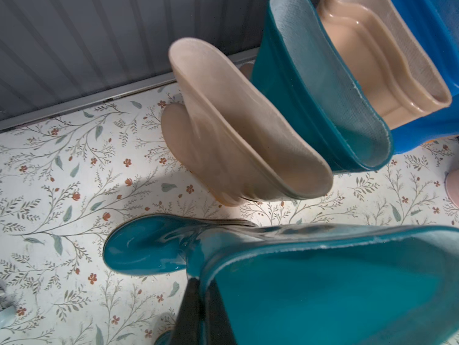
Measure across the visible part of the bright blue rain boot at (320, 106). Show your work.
Physical span ≈ 15.0 cm
Opposite edges: (265, 17), (360, 171)
Span in the image = √((360 − 265)² + (171 − 17)²) = 181 px
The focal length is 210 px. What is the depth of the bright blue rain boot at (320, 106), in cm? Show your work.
Depth = focal length × physical span / span in the image = 210 × 15.0 / 181 = 17.4 cm
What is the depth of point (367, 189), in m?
0.431
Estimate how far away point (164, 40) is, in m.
0.428
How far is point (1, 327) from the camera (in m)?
0.345
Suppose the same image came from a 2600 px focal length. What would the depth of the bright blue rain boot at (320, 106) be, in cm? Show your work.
Depth = focal length × physical span / span in the image = 2600 × 15.0 / 181 = 215.5 cm
